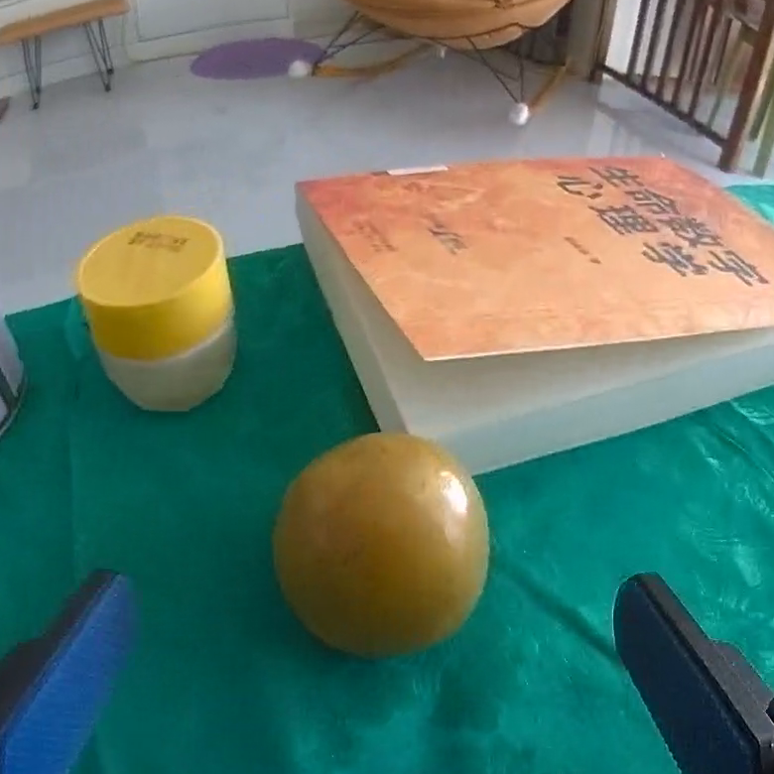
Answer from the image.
Along the camera's depth axis, the thick orange book relative to the round yellow-green fruit seen at (382,544) is farther.
Carrying the thick orange book to the round yellow-green fruit seen at (382,544) means a horizontal move to the left in the frame.
The vertical direction in the picture that takes the thick orange book to the round yellow-green fruit seen at (382,544) is down.
The side of the image the thick orange book must move toward to reach the yellow lid is the left.
Looking at the image, the round yellow-green fruit seen at (382,544) is positioned relative to the yellow lid in this vertical direction: down.
